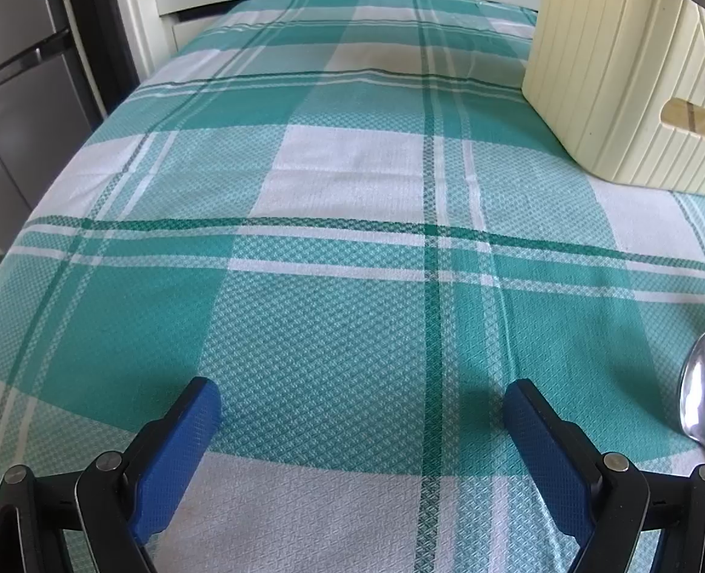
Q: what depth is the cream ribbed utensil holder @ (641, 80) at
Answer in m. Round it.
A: 0.12 m
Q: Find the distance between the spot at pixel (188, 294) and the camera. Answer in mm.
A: 137 mm
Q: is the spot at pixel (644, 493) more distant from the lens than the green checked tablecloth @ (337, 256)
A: no
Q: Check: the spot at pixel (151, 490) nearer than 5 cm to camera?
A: no
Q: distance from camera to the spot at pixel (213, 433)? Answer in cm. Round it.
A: 10 cm
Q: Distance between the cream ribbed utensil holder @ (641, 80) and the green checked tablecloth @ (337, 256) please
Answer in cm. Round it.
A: 18 cm
